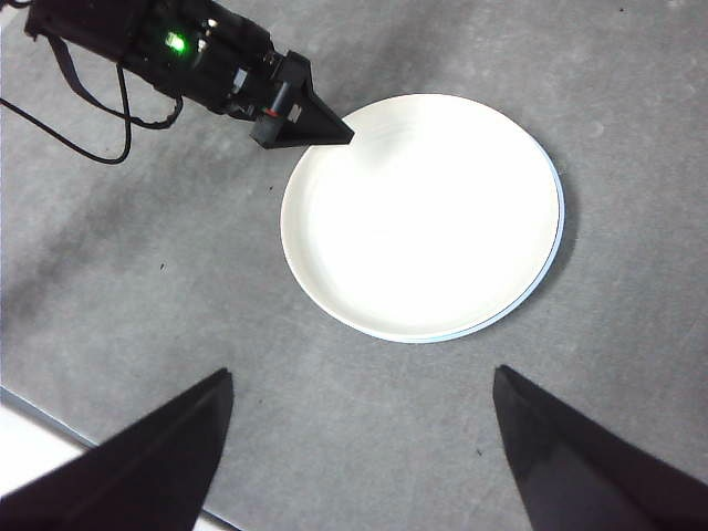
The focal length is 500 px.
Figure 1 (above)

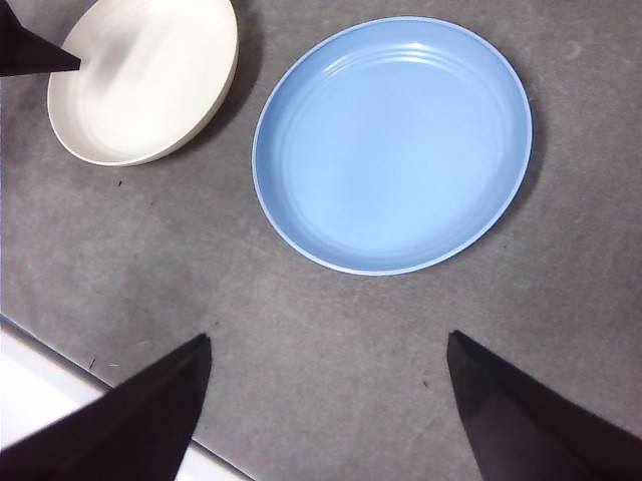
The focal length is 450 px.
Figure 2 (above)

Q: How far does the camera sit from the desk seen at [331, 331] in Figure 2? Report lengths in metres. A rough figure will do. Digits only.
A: 0.32
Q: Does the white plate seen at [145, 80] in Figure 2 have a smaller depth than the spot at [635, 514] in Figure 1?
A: No.
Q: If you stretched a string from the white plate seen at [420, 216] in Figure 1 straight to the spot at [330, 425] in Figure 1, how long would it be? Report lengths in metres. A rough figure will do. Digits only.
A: 0.17
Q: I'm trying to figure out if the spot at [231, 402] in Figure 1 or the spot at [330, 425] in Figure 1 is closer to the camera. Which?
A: spot at [231, 402] in Figure 1
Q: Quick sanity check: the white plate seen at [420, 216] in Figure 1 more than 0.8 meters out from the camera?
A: No.
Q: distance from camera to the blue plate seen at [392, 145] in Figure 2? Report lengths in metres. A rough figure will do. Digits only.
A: 0.34
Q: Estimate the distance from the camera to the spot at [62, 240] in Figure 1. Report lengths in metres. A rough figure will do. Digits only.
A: 0.51
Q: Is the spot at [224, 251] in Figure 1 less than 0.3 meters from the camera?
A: No.
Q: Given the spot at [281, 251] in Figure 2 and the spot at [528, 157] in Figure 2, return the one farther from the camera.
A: spot at [281, 251] in Figure 2
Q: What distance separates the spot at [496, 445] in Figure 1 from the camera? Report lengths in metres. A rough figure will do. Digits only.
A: 0.32
